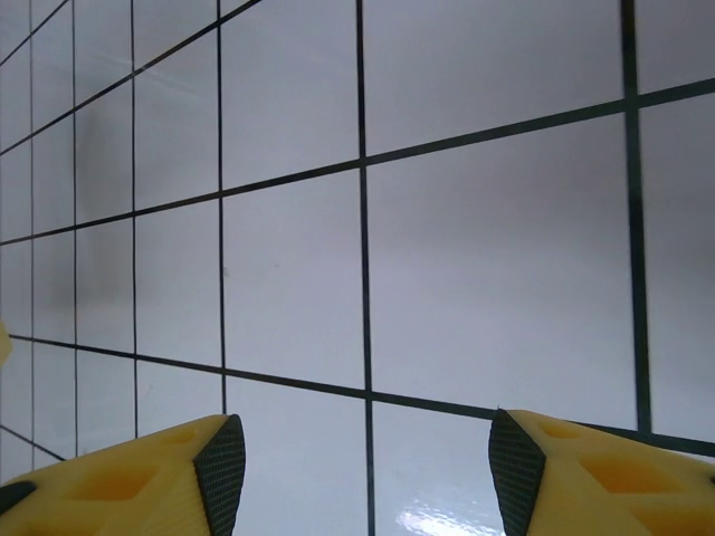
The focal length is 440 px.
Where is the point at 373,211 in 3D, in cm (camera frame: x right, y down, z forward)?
(0.7, -2.6, 18.8)

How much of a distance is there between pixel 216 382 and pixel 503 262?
0.581ft

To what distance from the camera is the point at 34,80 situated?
0.428 metres

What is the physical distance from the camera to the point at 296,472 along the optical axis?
21.5 centimetres

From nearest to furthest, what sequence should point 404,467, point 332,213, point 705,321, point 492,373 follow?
point 705,321
point 492,373
point 404,467
point 332,213

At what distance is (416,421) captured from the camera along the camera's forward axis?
176 millimetres

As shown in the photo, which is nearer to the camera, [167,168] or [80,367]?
[167,168]

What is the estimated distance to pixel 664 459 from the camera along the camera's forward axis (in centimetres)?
6.8

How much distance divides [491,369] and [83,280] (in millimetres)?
341

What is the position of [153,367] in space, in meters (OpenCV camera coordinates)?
(-0.136, 0.064, 0.293)

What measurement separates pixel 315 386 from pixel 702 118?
0.569 ft

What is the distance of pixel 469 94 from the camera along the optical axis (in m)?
0.163

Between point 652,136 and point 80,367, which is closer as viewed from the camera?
point 652,136

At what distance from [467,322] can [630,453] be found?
9.3cm

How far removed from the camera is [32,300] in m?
0.427

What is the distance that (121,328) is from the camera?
12.62 inches

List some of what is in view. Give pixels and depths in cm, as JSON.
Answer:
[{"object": "counter", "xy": [491, 257], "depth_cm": 15.8}]

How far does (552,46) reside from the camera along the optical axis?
146mm
